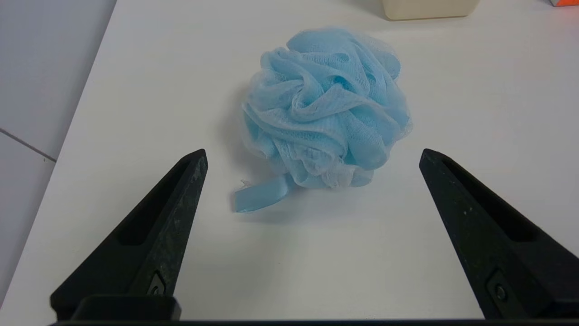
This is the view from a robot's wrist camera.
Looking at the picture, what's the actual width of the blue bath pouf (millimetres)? 118 millimeters or so.
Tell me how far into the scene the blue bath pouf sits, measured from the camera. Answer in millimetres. Around 183 millimeters.
